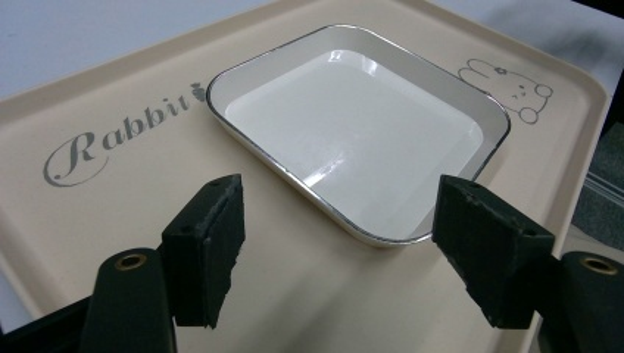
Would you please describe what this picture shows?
A robot gripper's two dark jaws are open above a beige tray printed with the word "Rabbit" and a rabbit drawing, on which sits a shallow white dish with a dark, shiny rim.

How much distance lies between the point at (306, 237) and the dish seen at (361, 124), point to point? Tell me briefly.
About 3.7 in.

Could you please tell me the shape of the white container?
Rectangular with rounded corners

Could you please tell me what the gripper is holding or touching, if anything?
The gripper does not appear to be holding anything; its jaws are open.

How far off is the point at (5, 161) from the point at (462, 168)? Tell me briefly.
Looks like 10.3 in.

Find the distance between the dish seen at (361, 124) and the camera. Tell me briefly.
Close to 8.6 in.

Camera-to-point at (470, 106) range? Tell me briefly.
Somewhere near 9.4 in.

